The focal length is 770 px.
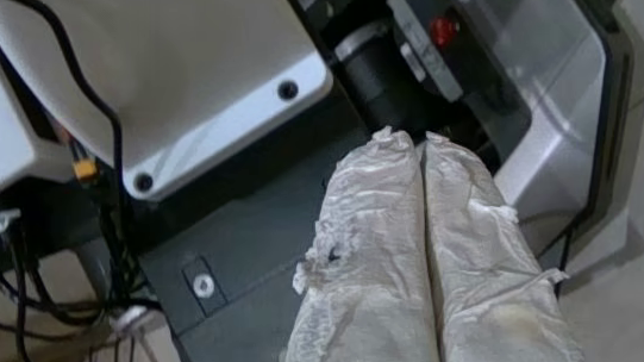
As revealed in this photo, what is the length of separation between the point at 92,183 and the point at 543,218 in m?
0.448

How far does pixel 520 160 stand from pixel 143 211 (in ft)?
1.286

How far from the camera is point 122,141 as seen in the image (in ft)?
1.359

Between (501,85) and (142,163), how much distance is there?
406 millimetres

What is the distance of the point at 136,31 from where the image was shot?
364mm

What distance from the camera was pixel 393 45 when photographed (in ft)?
2.724

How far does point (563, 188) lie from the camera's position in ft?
2.340

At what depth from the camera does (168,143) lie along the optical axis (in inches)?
17.25

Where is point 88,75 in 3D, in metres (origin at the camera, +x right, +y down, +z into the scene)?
(-0.110, -0.050, 0.371)

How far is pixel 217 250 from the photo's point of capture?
1.547 feet

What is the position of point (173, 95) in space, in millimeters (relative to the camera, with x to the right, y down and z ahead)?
(-77, -44, 408)

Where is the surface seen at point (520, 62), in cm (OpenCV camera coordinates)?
(18.5, -11.0, 71.2)

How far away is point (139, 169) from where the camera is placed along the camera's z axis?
44.2 centimetres

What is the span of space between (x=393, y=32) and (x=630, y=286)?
1.427ft

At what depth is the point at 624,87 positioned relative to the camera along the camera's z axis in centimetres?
70.2

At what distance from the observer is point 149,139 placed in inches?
16.89
